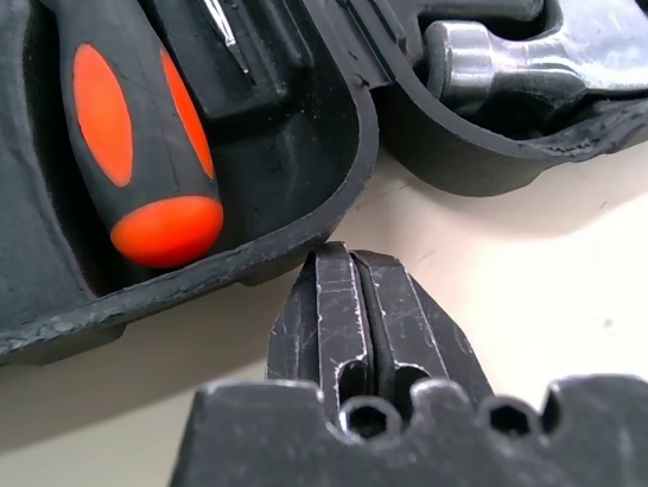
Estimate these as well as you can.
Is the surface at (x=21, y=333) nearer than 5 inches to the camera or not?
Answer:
Yes
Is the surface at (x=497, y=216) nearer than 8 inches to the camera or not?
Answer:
Yes
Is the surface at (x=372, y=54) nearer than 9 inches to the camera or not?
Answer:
Yes
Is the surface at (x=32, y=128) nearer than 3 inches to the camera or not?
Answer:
No
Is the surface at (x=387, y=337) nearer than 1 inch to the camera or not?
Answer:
No
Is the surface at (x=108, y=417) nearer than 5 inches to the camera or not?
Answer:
Yes
